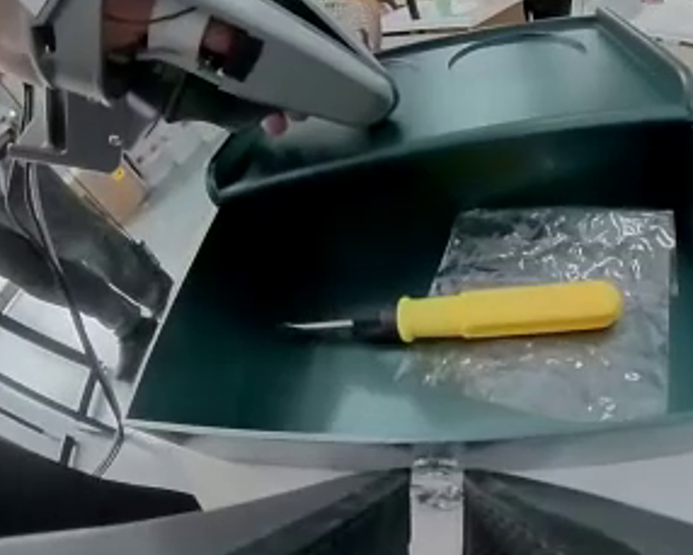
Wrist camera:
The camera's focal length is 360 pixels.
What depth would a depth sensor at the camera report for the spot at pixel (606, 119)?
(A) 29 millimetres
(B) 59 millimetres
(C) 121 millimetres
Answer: (C) 121 millimetres
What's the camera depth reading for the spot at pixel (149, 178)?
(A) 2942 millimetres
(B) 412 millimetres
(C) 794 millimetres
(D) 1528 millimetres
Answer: (A) 2942 millimetres
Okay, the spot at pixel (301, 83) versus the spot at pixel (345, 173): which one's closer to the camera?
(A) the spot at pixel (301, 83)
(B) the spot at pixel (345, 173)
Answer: (A) the spot at pixel (301, 83)
